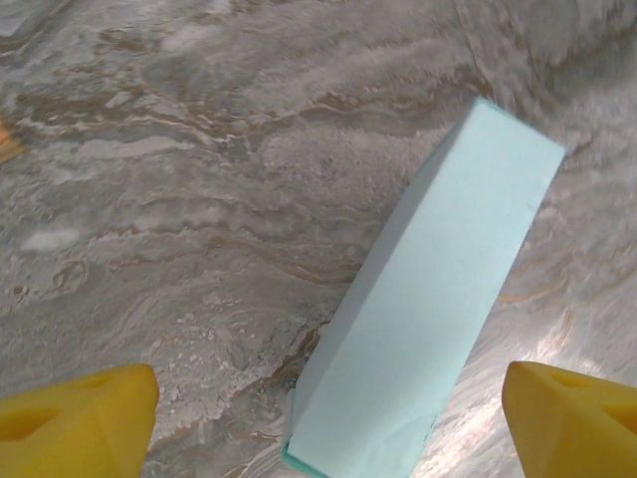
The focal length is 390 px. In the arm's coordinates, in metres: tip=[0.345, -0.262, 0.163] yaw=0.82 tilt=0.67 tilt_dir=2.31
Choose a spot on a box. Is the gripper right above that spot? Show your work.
Box: pixel (418, 319)
Spot straight below the gripper: (321, 369)
Gap right in the image ≈ 0.034 m
Gap up in the image ≈ 0.017 m
Image right, in the arm's axes = (cos(yaw), sin(yaw)) = (cos(0.82), sin(0.82)) = (0.682, 0.731)
Image up, in the arm's axes = (-sin(yaw), cos(yaw)) = (-0.731, 0.682)
Move = gap right × image right + gap up × image up = 0.034 × (0.682, 0.731) + 0.017 × (-0.731, 0.682) = (0.011, 0.036) m
Target = tip + move = (0.345, -0.262) + (0.011, 0.036) = (0.356, -0.226) m
Distance to move = √(0.011² + 0.036²) = 0.038 m
Lined up (within 0.02 m)? 0.038 ≥ 0.02, so no
